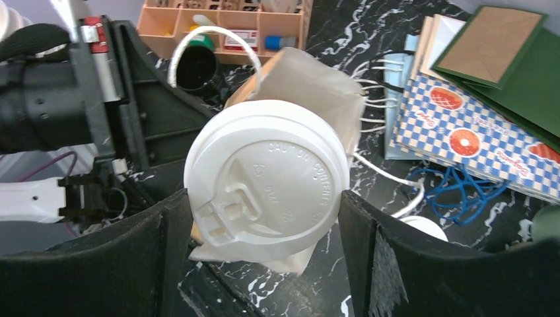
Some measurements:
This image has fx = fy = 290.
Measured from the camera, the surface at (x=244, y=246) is 151 millimetres away.
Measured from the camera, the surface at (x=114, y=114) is 195 millimetres away.
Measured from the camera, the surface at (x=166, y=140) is 214 millimetres away.
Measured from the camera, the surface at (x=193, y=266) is 549 millimetres away.
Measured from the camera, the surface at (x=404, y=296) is 72 millimetres away.
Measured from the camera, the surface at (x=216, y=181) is 132 millimetres away.
